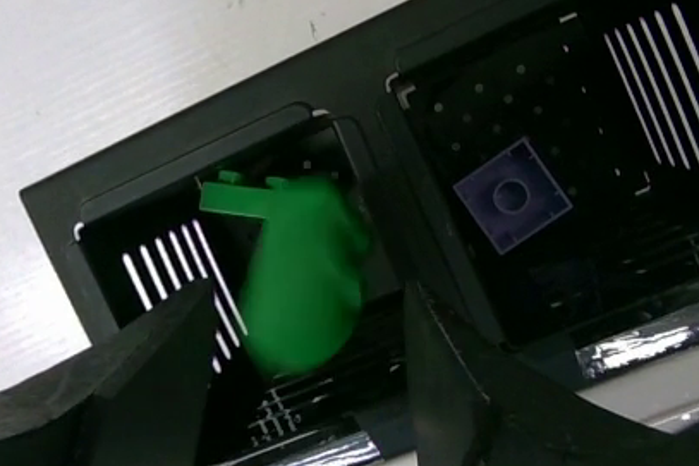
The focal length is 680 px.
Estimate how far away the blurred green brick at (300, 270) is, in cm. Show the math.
Actual size ≈ 6.1 cm
Opposite edges: (270, 178), (330, 359)
Apparent size = sqrt((330 - 270)^2 + (359 - 178)^2) = 191 px
Distance = focal length * actual size / apparent size = 680 * 6.1 / 191 = 21.7 cm
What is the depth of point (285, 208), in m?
0.21
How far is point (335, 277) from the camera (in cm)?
20.9
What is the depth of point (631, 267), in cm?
19.5
